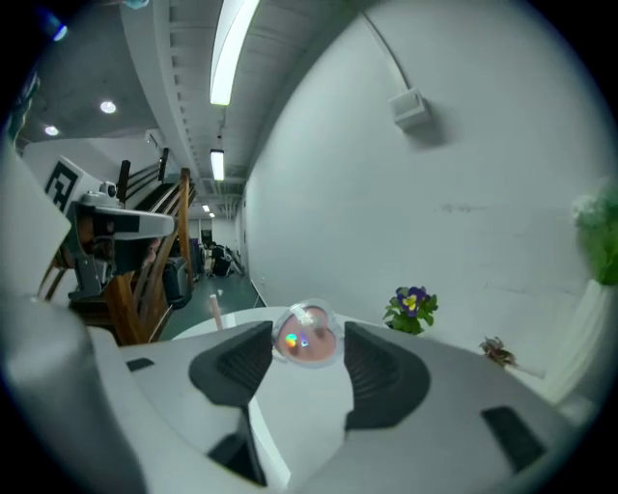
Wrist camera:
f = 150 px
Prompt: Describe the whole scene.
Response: A gripper with dark fingers is holding a round, clear object with a pinkish middle above a white surface, beside a plain white wall. Flowers and greenery are on the right, and wooden stairs and a robot arm are on the left. A long room with ceiling lights stretches into the background.

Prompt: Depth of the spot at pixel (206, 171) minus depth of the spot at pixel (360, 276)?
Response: 2.28 m.

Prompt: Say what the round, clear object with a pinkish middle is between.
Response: It is between the two dark fingers of the gripper.

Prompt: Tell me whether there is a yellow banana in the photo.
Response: No, there is no yellow banana in view.

